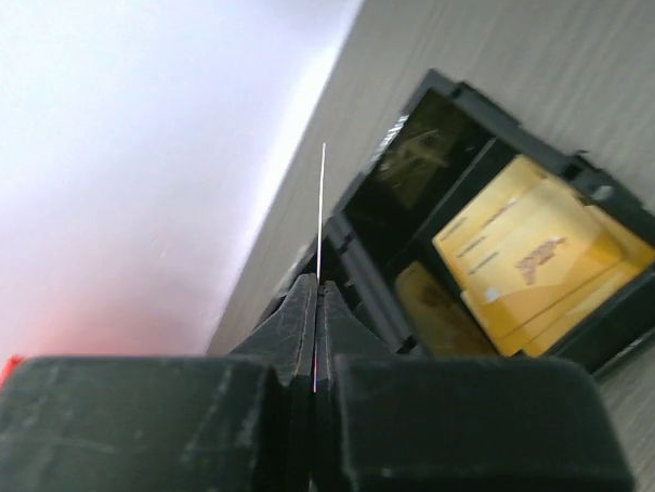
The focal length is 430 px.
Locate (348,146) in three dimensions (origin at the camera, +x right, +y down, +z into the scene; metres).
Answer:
(0.022, -0.106, 0.452)

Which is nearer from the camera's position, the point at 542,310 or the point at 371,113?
the point at 542,310

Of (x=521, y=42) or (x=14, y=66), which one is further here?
(x=14, y=66)

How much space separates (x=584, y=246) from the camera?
234 mm

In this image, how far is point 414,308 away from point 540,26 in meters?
0.218

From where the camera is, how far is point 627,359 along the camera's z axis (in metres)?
0.188

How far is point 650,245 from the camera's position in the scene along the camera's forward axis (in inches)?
6.61

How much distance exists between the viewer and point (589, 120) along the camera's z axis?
253mm

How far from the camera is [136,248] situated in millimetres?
549

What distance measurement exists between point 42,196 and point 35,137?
0.068 metres

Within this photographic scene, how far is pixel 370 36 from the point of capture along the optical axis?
1.533ft

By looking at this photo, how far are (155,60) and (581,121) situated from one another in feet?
1.395

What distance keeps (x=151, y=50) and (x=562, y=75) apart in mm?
407

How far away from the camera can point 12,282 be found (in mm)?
503

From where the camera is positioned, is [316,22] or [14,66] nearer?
[14,66]

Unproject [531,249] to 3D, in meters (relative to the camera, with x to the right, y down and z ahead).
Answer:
(0.124, 0.002, 0.258)

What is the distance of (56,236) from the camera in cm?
50.2

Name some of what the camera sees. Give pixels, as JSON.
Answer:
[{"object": "thin card", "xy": [321, 212]}]
